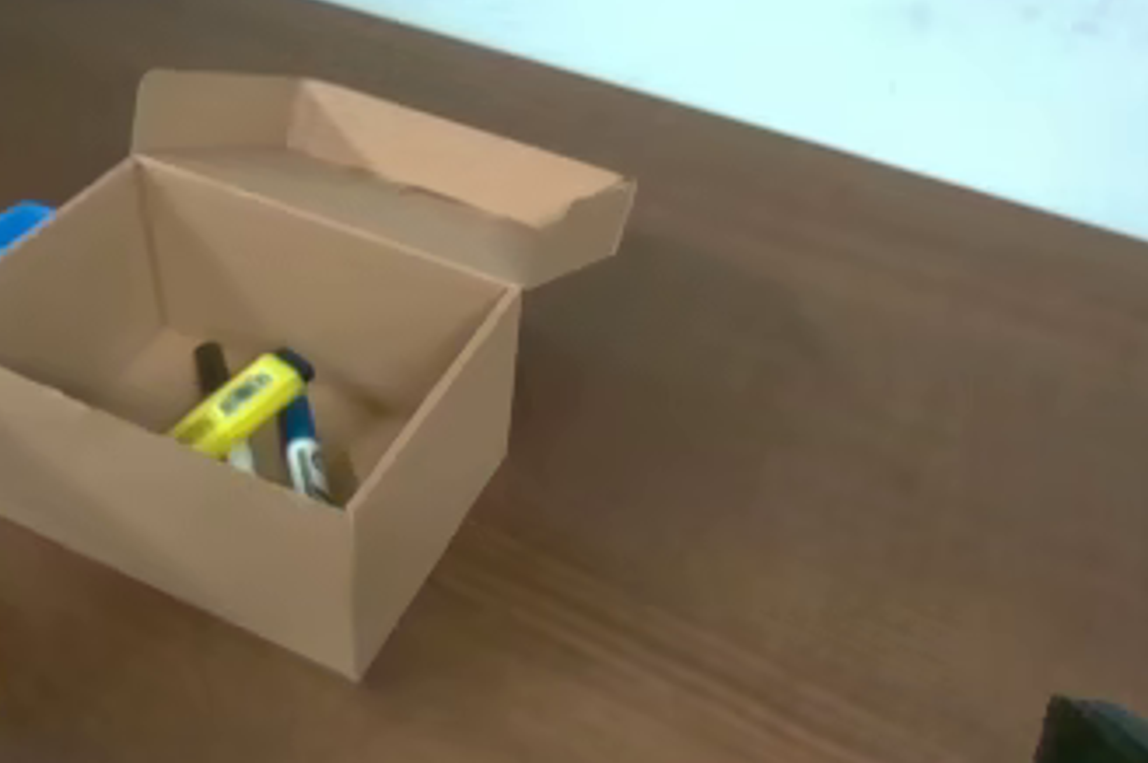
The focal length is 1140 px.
How wide should I open the fingers to get around the box? No need to be exact.
Best guess: 211 millimetres.
Need the closer of the box and the lid to the camera.
Going with the box.
